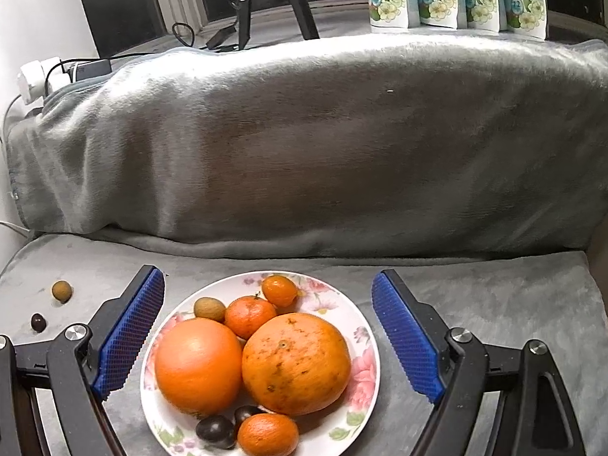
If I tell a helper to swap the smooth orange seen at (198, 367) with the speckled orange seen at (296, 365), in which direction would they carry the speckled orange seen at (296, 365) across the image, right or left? left
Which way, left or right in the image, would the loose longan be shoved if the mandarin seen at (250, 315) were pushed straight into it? left
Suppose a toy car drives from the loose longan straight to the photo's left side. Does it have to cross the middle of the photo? no
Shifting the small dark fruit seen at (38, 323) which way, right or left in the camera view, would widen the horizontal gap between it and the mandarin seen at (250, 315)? left
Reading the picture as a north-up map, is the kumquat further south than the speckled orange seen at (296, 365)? no
